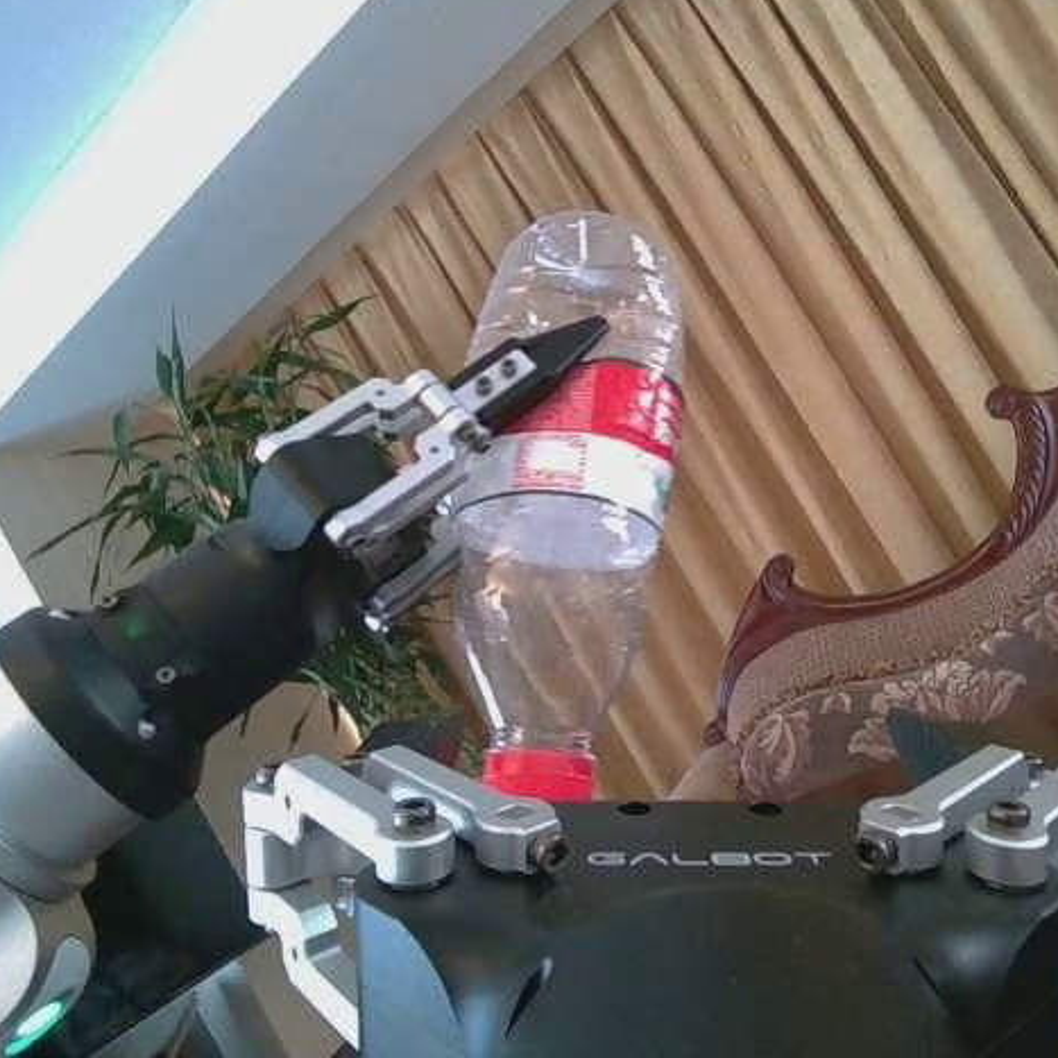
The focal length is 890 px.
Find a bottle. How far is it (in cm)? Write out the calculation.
Location: (562, 501)
Endpoints: (459, 494), (661, 514)
Span in pixels = √((661 - 459)² + (514 - 494)²) = 203 px
Physical span ≈ 6.1 cm
Distance = focal length × physical span / span in pixels = 890 × 6.1 / 203 = 26.7 cm
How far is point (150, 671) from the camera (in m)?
0.230
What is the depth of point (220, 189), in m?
2.028
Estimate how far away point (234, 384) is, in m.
2.266
